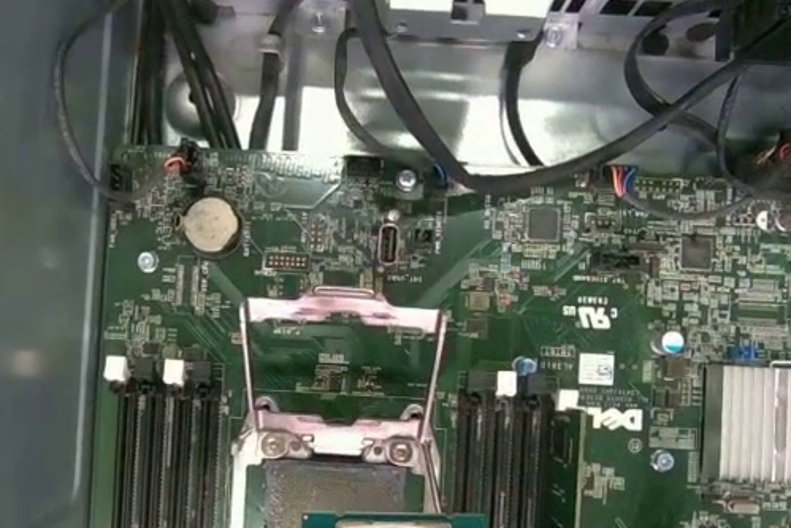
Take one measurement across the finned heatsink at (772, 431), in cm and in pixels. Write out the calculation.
Actual size ≈ 4.2 cm
Opposite edges: (770, 482), (775, 366)
Size in pixels = √((775 - 770)² + (482 - 366)²) = 116 px
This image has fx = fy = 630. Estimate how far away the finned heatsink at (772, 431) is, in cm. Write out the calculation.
Distance = focal length · actual size / size in pixels = 630 · 4.2 / 116 = 22.8 cm
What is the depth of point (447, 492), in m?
0.233
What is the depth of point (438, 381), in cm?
23.5
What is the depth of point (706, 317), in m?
0.235
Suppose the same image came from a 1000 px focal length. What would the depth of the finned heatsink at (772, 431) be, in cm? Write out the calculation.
Distance = focal length · actual size / size in pixels = 1000 · 4.2 / 116 = 36.2 cm
